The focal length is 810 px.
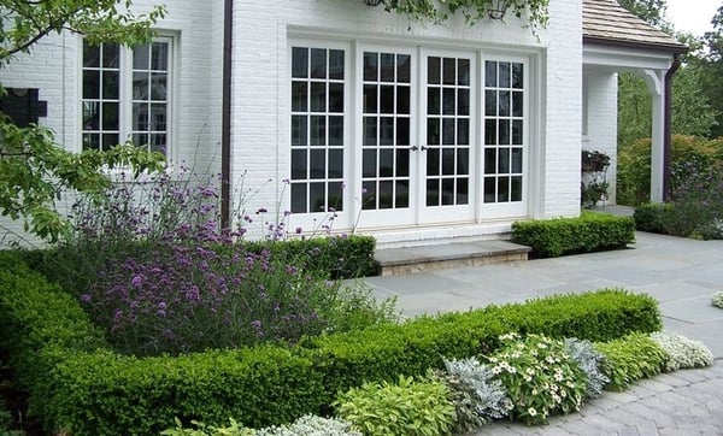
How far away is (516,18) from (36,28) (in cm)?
718

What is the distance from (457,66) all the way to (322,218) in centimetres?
287

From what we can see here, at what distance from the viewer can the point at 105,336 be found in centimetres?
506

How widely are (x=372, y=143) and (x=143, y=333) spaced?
5.63 metres

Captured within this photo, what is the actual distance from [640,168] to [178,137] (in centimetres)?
1086

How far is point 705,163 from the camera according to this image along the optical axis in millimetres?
16688

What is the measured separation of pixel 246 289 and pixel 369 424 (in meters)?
1.40

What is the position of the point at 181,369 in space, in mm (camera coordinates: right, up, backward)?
(-935, -785, -4184)

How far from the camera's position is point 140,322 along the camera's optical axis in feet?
16.1

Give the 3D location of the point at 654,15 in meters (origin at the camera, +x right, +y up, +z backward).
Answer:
(15.35, 10.62, -42.16)

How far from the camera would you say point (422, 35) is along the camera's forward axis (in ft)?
33.5

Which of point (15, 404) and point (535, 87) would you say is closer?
point (15, 404)

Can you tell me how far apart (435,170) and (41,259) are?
5.30 metres

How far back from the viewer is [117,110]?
9.12 meters

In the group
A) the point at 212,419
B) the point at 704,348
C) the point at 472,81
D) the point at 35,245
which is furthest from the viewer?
the point at 472,81

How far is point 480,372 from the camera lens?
4.90 meters

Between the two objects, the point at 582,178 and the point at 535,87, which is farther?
the point at 582,178

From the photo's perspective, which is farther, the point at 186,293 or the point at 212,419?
the point at 186,293

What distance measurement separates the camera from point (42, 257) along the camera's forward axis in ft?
23.4

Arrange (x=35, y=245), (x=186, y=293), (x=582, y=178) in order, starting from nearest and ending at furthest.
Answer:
(x=186, y=293) < (x=35, y=245) < (x=582, y=178)

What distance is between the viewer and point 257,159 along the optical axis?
30.1 feet

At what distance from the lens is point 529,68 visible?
11.5 meters

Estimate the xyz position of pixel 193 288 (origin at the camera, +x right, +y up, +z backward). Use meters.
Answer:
(-1.01, -0.43, -4.86)
